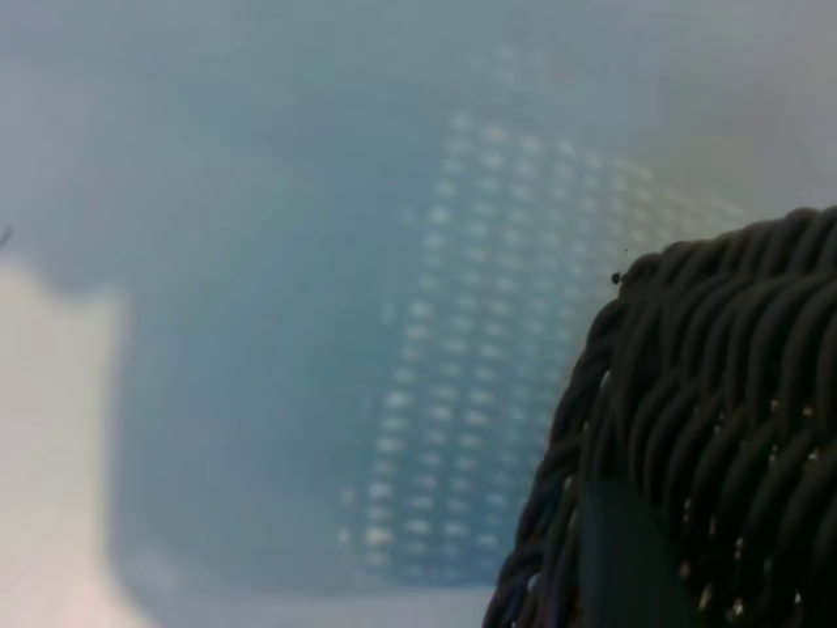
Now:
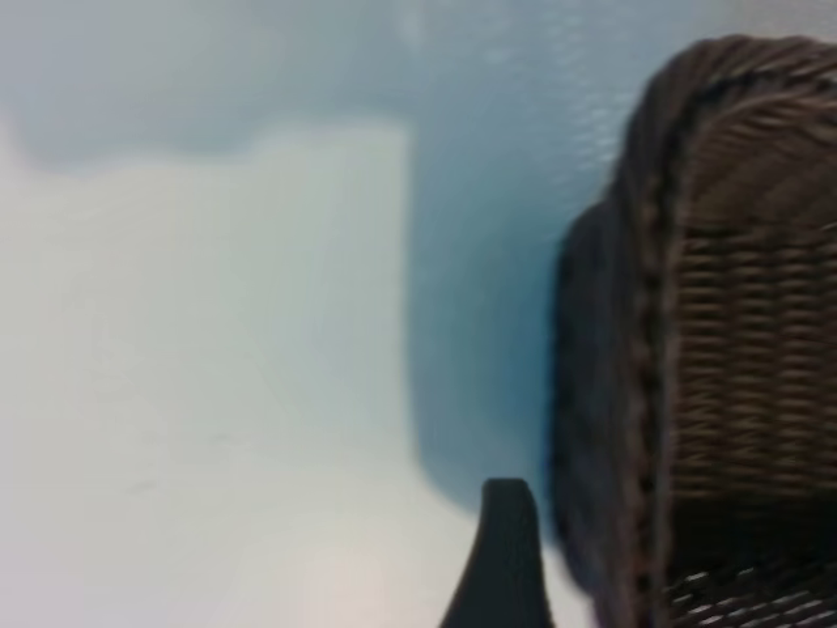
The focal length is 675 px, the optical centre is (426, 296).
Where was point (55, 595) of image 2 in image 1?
out of view
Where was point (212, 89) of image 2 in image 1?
out of view
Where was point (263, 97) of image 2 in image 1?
out of view
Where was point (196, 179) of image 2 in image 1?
out of view
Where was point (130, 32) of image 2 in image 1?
out of view
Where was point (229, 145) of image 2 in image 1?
out of view
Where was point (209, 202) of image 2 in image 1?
out of view
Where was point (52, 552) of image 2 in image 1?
out of view
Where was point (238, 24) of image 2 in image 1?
out of view
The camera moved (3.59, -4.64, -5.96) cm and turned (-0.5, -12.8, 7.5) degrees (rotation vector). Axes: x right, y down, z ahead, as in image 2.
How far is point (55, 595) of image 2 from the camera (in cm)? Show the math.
In image 1: out of view, so can't triangulate
Depth ≈ 23.4 cm
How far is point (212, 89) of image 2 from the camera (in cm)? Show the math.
In image 1: out of view, so can't triangulate
Depth ≈ 22.8 cm
